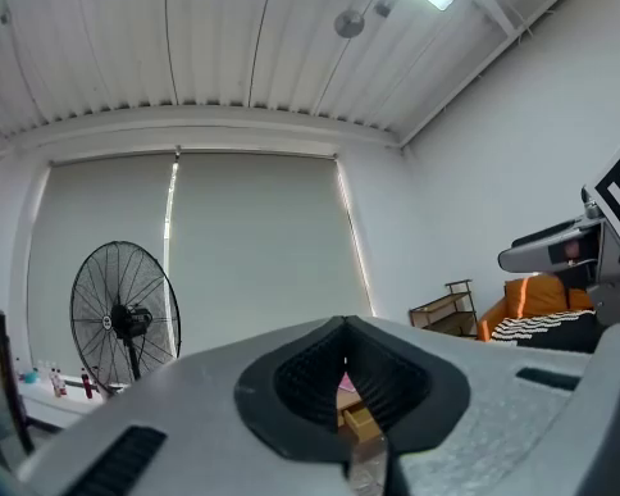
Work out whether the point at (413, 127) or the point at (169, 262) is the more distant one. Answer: The point at (413, 127).
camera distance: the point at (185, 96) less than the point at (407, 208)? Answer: Yep.
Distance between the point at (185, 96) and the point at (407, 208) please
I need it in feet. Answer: 8.9ft.
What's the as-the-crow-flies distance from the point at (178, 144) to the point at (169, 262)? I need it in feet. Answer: 3.8ft.
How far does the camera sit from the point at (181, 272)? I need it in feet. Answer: 4.8ft.
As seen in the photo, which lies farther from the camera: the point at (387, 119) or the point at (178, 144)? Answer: The point at (387, 119).
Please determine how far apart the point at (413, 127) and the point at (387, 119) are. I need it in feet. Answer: 1.2ft.
